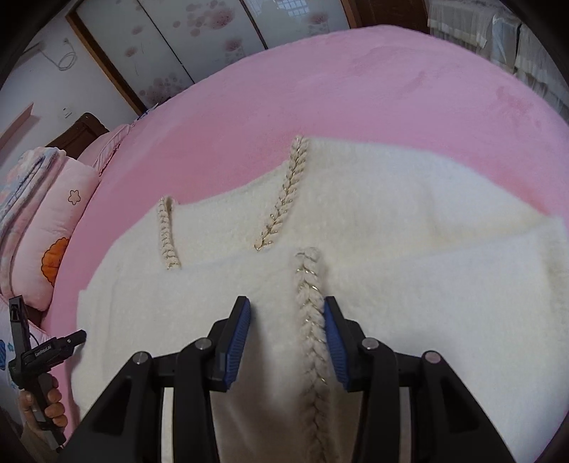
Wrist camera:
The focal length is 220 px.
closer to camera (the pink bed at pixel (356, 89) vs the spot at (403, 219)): spot at (403, 219)
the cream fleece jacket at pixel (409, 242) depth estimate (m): 0.12
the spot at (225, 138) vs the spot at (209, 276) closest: spot at (209, 276)
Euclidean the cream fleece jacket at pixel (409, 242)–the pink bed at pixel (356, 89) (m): 0.26
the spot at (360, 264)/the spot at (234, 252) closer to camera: spot at (360, 264)
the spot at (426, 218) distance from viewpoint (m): 0.12
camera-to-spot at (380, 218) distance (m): 0.13
